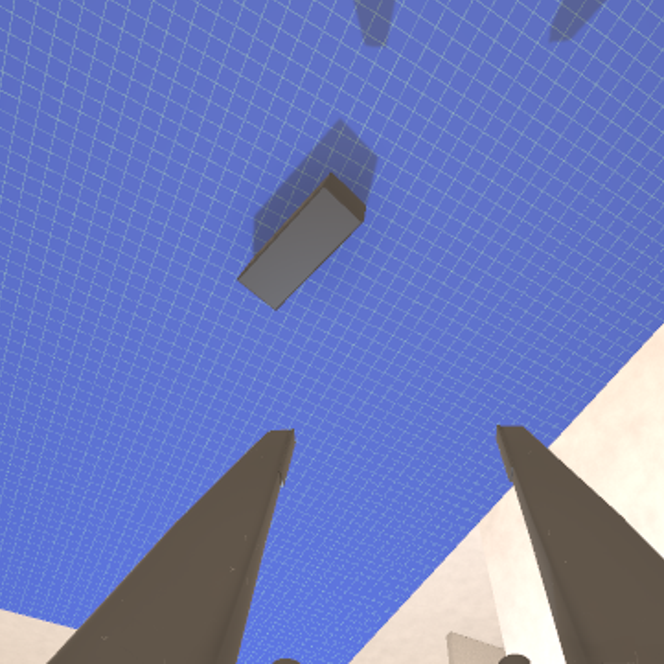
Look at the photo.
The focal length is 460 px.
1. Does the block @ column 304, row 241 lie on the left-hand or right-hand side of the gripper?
My answer: left.
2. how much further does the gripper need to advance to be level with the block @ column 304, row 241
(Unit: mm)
Roughly 108 mm ahead of the tips.
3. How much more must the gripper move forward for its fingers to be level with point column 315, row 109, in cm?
About 14.2 cm.
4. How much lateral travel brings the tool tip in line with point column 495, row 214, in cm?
About 5.9 cm to the right.
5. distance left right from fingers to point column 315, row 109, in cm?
4.0 cm to the left, approximately.
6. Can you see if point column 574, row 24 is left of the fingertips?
No
